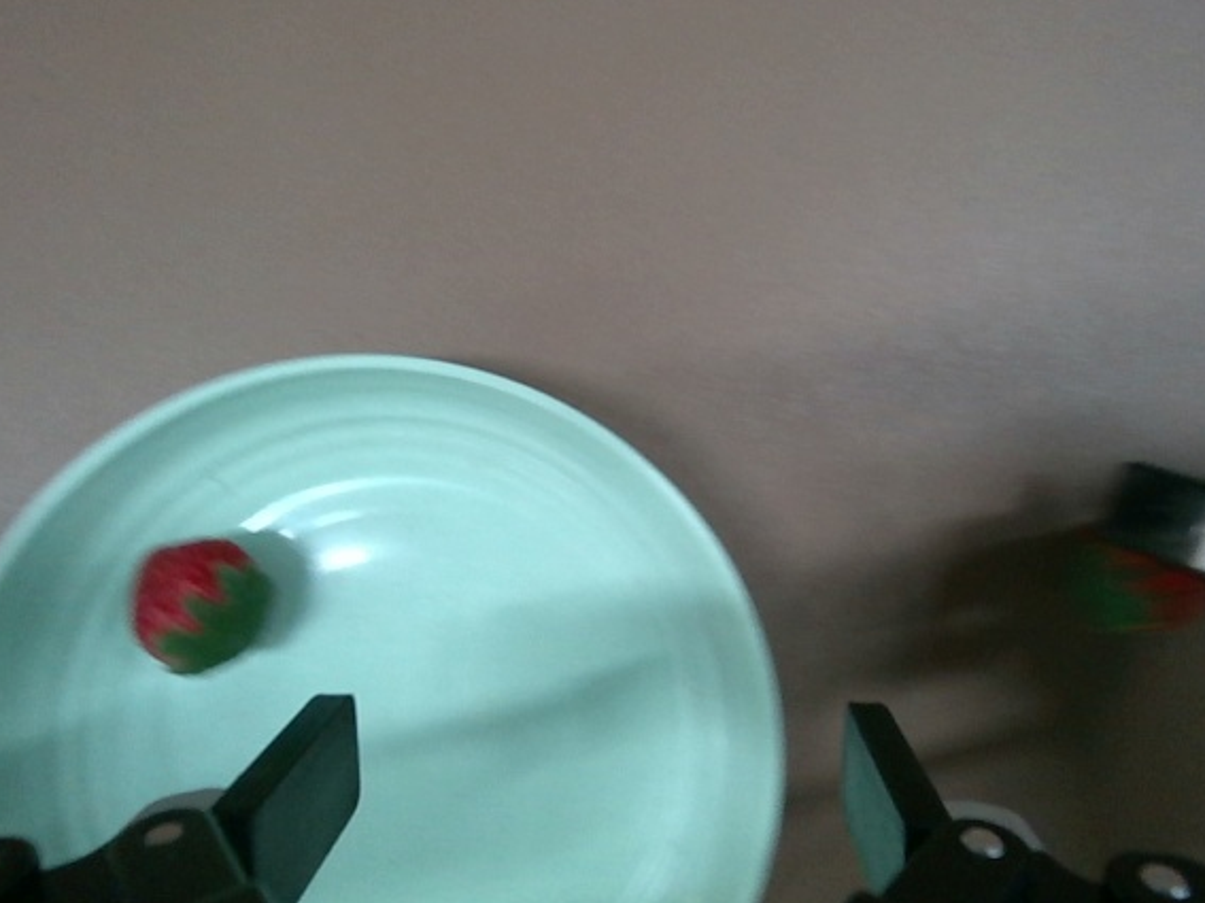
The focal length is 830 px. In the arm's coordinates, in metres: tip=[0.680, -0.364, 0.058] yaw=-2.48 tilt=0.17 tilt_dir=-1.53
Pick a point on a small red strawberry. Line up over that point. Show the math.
Small red strawberry: at (200, 598)
Going straight down, the gripper lands at: (594, 678)
Gap right in the picture ≈ -0.090 m
Gap up in the picture ≈ 0.029 m
Picture right, in the arm's axes = (cos(yaw), sin(yaw)) = (cos(-2.48), sin(-2.48)) = (-0.789, -0.614)
Picture up, in the arm's axes = (-sin(yaw), cos(yaw)) = (0.614, -0.789)
Move = gap right × picture right + gap up × picture up = -0.090 × (-0.789, -0.614) + 0.029 × (0.614, -0.789) = (0.089, 0.032) m
Target = tip + move = (0.680, -0.364) + (0.089, 0.032) = (0.769, -0.332) m
Length of the move = √(0.089² + 0.032²) = 0.095 m
Lined up to begin with (within 0.02 m)? 0.095 ≥ 0.02, so no
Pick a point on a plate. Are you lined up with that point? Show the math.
Plate: at (534, 619)
Going straight down, the gripper lands at: (594, 678)
Gap right in the picture ≈ -0.016 m
Gap up in the picture ≈ 0.017 m
Picture right, in the arm's axes = (cos(yaw), sin(yaw)) = (cos(-2.48), sin(-2.48)) = (-0.789, -0.614)
Picture up, in the arm's axes = (-sin(yaw), cos(yaw)) = (0.614, -0.789)
Move = gap right × picture right + gap up × picture up = -0.016 × (-0.789, -0.614) + 0.017 × (0.614, -0.789) = (0.023, -0.004) m
Target = tip + move = (0.680, -0.364) + (0.023, -0.004) = (0.703, -0.368) m
Length of the move = √(0.023² + (-0.004)²) = 0.023 m
Lined up (within 0.02 m)? 0.023 ≥ 0.02, so no
